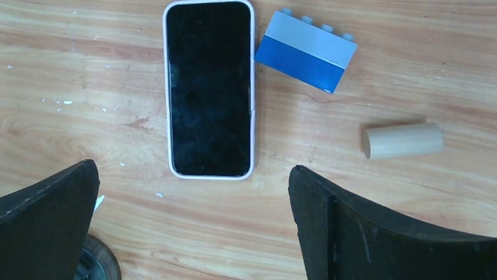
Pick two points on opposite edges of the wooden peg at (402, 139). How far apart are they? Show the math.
True size ≈ 2.4 cm
Opposite edges: (401, 124), (404, 156)
Size in pixels = √((404 − 401)² + (156 − 124)²) = 32 px
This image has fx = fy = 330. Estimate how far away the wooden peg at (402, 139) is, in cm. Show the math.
Depth = focal length × true size / size in pixels = 330 × 2.4 / 32 = 24.8 cm
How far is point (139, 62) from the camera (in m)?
0.293
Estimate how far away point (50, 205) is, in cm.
10.3
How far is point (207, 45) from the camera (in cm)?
26.7
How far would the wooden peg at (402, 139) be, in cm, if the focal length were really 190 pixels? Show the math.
Depth = focal length × true size / size in pixels = 190 × 2.4 / 32 = 14.2 cm
